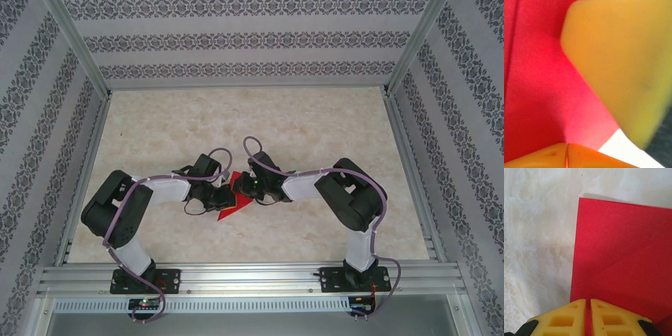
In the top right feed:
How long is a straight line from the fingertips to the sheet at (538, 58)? 5.1 centimetres
